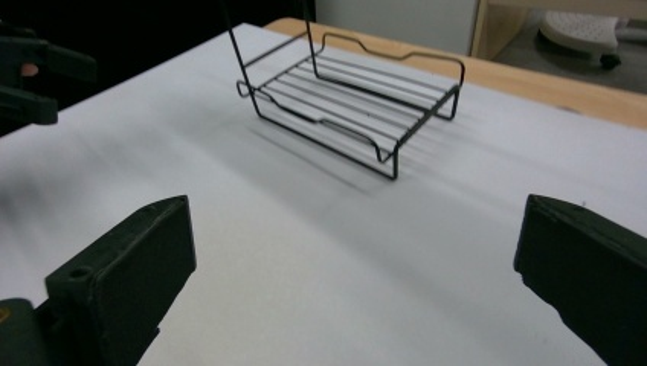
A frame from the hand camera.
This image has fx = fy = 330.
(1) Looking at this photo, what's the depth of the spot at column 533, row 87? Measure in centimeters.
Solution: Around 39.3 cm.
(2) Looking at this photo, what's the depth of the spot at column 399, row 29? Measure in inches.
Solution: Around 61.2 in.
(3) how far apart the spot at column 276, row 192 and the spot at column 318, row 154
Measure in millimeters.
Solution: Around 62 mm.
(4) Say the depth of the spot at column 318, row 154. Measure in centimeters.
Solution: Around 34.0 cm.
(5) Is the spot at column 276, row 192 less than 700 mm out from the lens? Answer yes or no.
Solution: Yes.
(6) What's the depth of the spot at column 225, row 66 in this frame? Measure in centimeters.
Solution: Around 52.2 cm.
